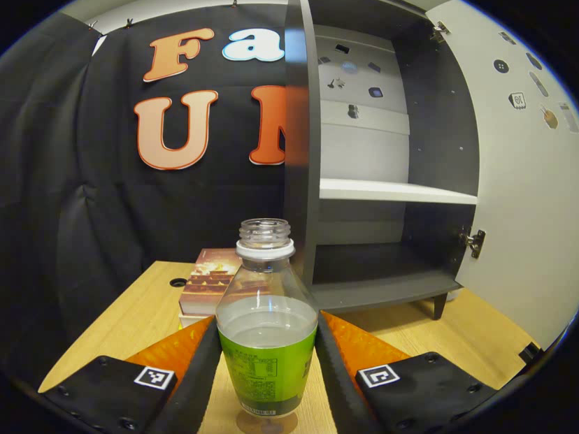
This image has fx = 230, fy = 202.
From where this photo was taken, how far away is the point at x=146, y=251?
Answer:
about 74.3 cm
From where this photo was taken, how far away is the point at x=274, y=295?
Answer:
about 11.5 cm
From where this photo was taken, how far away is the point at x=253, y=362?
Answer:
about 10.0 cm
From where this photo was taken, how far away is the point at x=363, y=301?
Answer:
about 32.3 cm
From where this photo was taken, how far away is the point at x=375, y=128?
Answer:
about 53.7 cm
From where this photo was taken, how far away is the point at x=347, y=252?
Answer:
about 51.3 cm
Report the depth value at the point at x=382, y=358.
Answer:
about 8.0 cm
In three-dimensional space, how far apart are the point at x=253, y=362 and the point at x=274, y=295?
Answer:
about 4.8 cm
